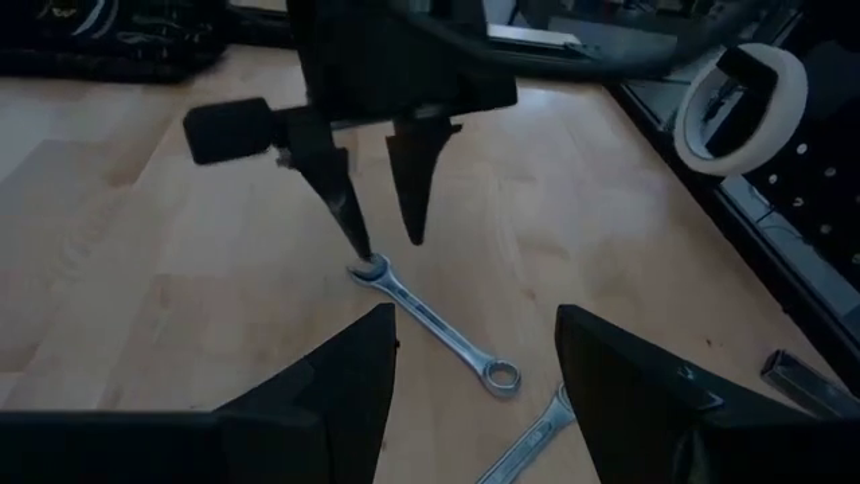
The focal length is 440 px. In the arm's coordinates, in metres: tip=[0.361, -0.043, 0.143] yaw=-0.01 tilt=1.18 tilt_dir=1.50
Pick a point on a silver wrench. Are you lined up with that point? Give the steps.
Silver wrench: at (378, 277)
Where the gripper would land if lowered vertically: below the picture
Offset right in the picture ≈ -0.030 m
Offset up in the picture ≈ 0.141 m
Picture right, in the arm's axes = (cos(yaw), sin(yaw)) = (cos(-0.01), sin(-0.01)) = (1.000, -0.010)
Picture up, in the arm's axes = (-sin(yaw), cos(yaw)) = (0.010, 1.000)
Move = offset right * picture right + offset up * picture up = -0.030 * (1.000, -0.010) + 0.141 * (0.010, 1.000) = (-0.029, 0.141) m
Target = tip + move = (0.361, -0.043) + (-0.029, 0.141) = (0.332, 0.098) m
Distance to move = sqrt((-0.029)^2 + 0.141^2) = 0.144 m
Lined up (within 0.02 m)? 0.144 >= 0.02, so no
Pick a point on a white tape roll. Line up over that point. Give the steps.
White tape roll: at (786, 106)
Where the gripper would land if lowered vertically: below the picture
Offset right in the picture ≈ 0.241 m
Offset up in the picture ≈ 0.220 m
Picture right, in the arm's axes = (cos(yaw), sin(yaw)) = (cos(-0.01), sin(-0.01)) = (1.000, -0.010)
Picture up, in the arm's axes = (-sin(yaw), cos(yaw)) = (0.010, 1.000)
Move = offset right * picture right + offset up * picture up = 0.241 * (1.000, -0.010) + 0.220 * (0.010, 1.000) = (0.243, 0.218) m
Target = tip + move = (0.361, -0.043) + (0.243, 0.218) = (0.604, 0.175) m
Distance to move = sqrt(0.243^2 + 0.218^2) = 0.326 m
Lined up before the move (within 0.02 m)? 0.326 >= 0.02, so no
